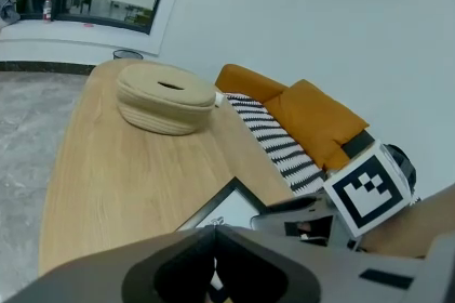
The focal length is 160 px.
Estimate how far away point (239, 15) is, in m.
1.142
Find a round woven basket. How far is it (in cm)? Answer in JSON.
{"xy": [164, 97], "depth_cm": 29.9}
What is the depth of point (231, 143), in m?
0.437
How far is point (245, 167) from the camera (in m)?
0.388
